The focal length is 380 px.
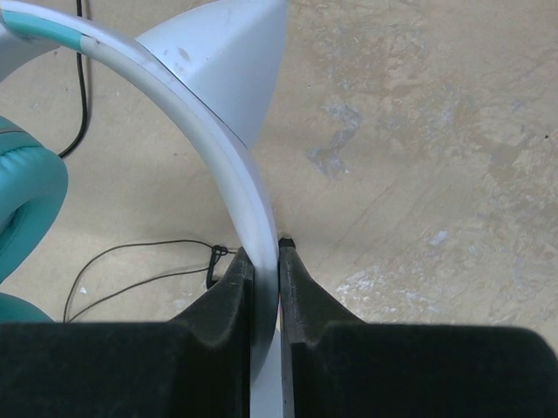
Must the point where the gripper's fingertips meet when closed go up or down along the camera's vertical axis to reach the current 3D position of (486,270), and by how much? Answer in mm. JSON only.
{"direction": "down", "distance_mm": 33}

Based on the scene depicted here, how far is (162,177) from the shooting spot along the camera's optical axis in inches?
11.86

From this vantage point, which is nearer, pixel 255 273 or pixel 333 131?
pixel 255 273

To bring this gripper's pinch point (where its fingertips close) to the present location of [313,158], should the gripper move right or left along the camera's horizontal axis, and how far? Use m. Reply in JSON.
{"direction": "right", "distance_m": 0.032}

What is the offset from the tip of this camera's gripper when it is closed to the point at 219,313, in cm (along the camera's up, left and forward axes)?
(-0.5, 0.8, -6.9)

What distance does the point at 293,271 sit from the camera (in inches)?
4.37

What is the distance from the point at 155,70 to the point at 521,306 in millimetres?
342

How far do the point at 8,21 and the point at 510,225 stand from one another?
34.2 centimetres

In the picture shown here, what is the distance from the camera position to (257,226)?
0.397ft

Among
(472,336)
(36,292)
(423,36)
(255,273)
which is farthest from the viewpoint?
(36,292)

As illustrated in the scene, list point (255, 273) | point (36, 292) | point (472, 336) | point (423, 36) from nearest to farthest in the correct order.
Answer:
point (472, 336) < point (255, 273) < point (423, 36) < point (36, 292)

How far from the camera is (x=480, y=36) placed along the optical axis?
0.291 meters

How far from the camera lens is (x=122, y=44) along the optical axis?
4.22 inches

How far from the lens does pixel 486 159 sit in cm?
30.3

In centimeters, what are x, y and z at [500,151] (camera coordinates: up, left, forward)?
(4.5, -17.6, 30.3)

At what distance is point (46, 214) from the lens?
15.0 cm

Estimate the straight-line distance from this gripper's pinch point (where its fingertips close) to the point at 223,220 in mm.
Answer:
163

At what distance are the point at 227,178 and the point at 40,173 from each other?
7.2cm

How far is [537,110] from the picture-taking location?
0.299m

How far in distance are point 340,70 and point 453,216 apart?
0.485ft

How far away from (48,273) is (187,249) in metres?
0.120

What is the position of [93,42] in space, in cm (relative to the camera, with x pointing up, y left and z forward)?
(4.7, 5.3, 10.6)

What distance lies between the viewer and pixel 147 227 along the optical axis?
0.306 meters

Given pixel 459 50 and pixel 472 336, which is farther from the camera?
pixel 459 50

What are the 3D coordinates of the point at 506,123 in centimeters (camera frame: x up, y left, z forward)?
(6.7, -17.8, 30.0)

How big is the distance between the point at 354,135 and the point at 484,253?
146 mm

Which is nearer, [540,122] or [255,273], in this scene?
[255,273]
